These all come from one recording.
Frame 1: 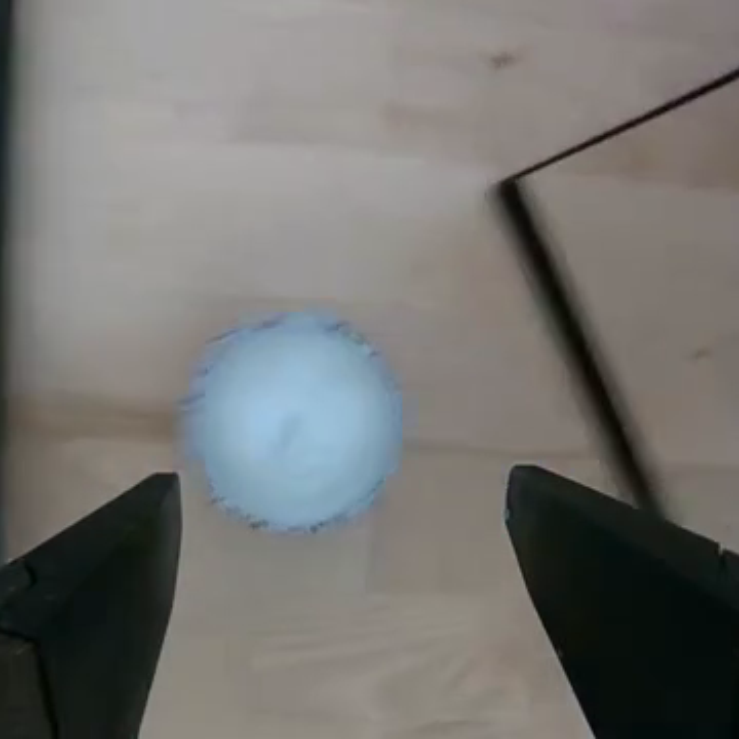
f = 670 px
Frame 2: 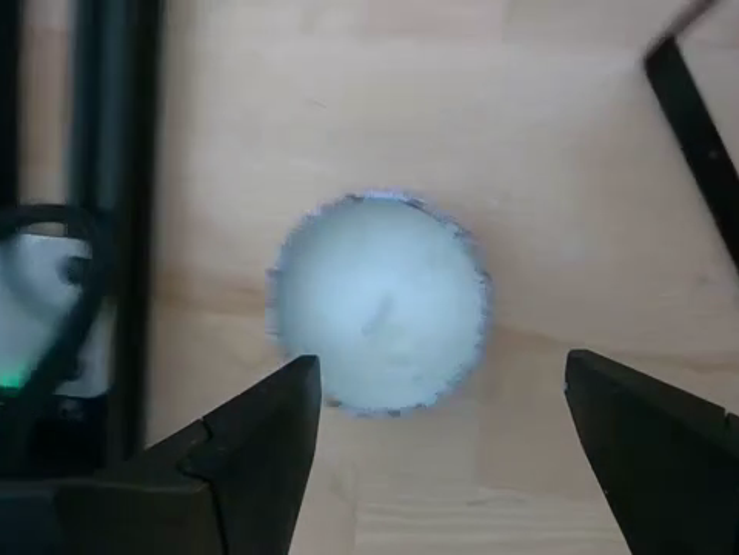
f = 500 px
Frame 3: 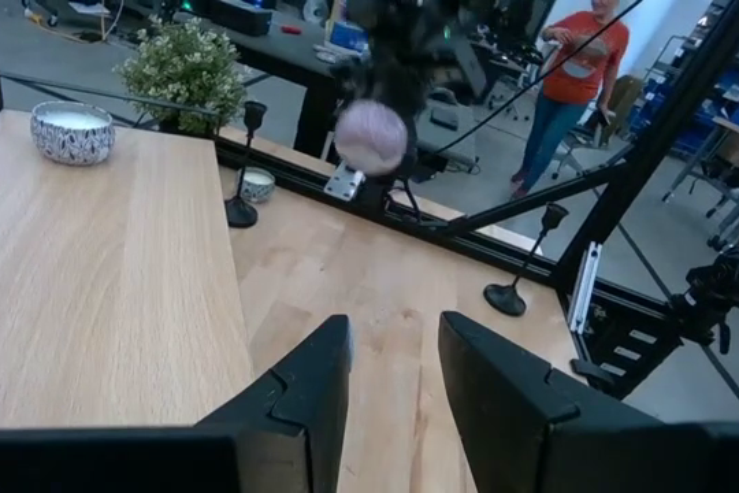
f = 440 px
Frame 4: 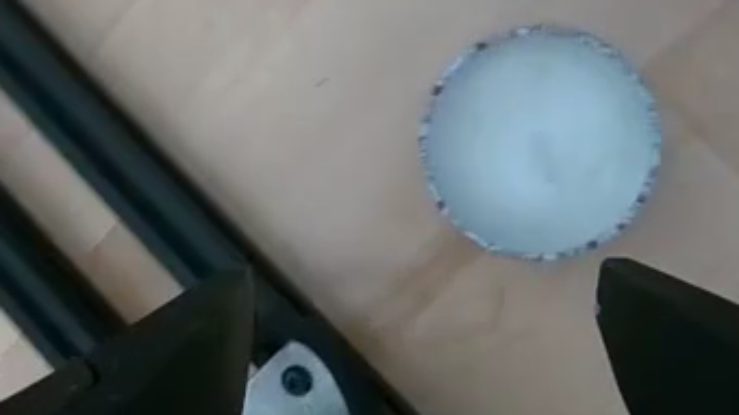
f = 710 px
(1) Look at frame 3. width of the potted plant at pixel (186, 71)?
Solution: roughly 165 mm
